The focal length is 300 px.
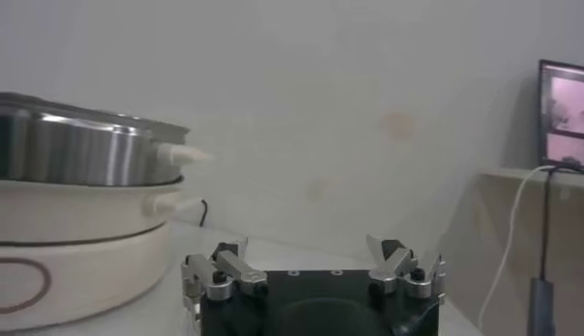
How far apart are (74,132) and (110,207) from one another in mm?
82

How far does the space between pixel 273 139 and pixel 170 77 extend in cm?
29.8

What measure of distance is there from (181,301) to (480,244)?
2.179ft

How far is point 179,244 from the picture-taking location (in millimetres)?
579

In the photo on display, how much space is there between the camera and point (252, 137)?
71.2cm

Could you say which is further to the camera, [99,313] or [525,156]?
[525,156]

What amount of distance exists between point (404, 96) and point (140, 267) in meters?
0.614

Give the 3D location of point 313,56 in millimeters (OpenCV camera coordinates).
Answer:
(44, -271, 694)

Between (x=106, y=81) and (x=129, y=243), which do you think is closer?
(x=129, y=243)

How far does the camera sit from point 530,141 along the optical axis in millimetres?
678

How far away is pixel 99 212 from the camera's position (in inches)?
11.91

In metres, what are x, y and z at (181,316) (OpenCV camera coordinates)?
(-0.134, 0.169, 0.353)

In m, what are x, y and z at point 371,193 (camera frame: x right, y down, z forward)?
(0.181, 0.045, 0.700)

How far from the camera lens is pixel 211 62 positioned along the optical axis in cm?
72.2

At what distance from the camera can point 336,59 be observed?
68.7cm

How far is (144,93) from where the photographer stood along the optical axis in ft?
2.413

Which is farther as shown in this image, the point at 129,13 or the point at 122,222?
the point at 129,13

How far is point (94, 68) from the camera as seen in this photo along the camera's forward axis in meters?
0.737

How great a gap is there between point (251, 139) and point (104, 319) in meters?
0.468

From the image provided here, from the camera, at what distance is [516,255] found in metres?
0.578

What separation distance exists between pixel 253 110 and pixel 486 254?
64.7 cm
